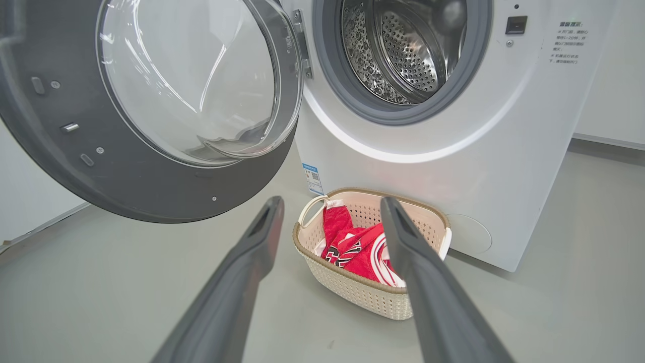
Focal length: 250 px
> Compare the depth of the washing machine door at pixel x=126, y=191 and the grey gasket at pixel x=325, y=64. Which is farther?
grey gasket
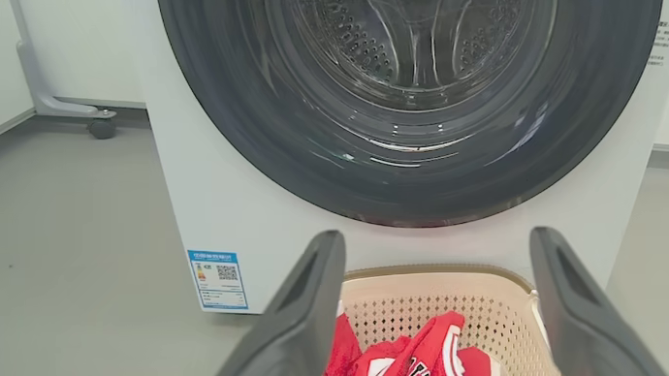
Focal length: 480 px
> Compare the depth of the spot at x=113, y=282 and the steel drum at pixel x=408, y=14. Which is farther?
spot at x=113, y=282
